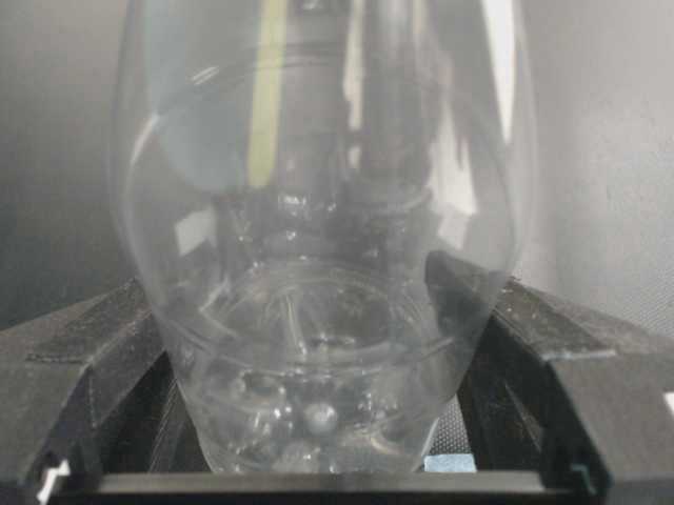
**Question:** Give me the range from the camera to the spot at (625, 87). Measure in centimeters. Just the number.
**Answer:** 16.8

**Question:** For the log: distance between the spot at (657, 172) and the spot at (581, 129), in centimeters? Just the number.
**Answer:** 2.0

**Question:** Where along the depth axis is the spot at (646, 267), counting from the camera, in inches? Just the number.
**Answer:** 5.7

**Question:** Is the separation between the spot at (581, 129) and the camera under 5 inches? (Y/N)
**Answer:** N

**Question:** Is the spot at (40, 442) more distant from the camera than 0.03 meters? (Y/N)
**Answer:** Y

